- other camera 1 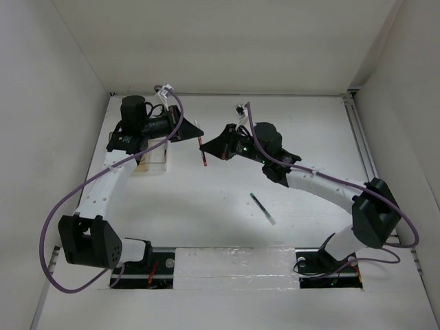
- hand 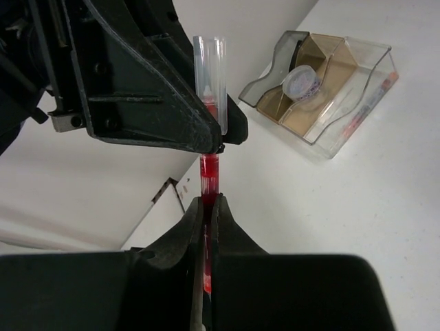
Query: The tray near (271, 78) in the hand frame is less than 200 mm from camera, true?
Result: No.
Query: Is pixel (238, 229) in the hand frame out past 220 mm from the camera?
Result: No.
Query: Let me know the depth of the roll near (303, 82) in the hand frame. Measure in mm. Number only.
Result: 454
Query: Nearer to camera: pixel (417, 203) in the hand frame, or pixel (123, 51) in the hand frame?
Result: pixel (123, 51) in the hand frame
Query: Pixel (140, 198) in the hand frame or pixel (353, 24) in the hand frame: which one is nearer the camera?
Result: pixel (353, 24) in the hand frame
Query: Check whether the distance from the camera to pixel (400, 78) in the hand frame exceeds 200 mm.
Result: Yes.
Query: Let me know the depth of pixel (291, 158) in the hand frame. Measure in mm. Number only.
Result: 471
